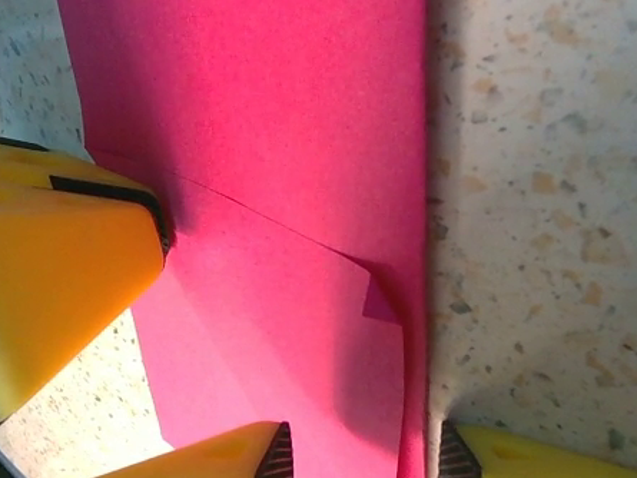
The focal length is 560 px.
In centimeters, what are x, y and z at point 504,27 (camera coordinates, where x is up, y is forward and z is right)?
(2.4, 6.1, 2.1)

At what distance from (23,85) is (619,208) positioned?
14.5 cm

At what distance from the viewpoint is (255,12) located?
0.278 feet

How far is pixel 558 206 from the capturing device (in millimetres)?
64

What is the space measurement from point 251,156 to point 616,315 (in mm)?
62

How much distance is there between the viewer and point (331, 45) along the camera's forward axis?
0.253 ft

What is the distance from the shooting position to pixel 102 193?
0.121m

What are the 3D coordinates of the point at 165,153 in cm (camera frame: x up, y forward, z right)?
(1.7, 11.5, -3.1)

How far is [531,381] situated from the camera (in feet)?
0.249

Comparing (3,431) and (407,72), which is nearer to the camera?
(407,72)

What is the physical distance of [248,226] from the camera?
10.6cm

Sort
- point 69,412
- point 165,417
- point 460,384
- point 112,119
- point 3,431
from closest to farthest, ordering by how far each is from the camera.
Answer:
point 460,384
point 112,119
point 165,417
point 69,412
point 3,431

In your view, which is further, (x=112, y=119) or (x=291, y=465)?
(x=112, y=119)

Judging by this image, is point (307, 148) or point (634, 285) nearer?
point (634, 285)

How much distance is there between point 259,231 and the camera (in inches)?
4.09

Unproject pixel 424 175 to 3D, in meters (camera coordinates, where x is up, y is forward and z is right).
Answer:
(0.009, 0.075, 0.014)

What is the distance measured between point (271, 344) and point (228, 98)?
1.94 inches

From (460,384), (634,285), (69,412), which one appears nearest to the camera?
(634,285)

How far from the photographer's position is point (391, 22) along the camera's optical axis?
0.228 ft

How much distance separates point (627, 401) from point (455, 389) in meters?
0.026

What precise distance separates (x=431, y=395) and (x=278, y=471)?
2.7cm

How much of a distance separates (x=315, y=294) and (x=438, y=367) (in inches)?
0.99

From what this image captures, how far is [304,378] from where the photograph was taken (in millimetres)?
111
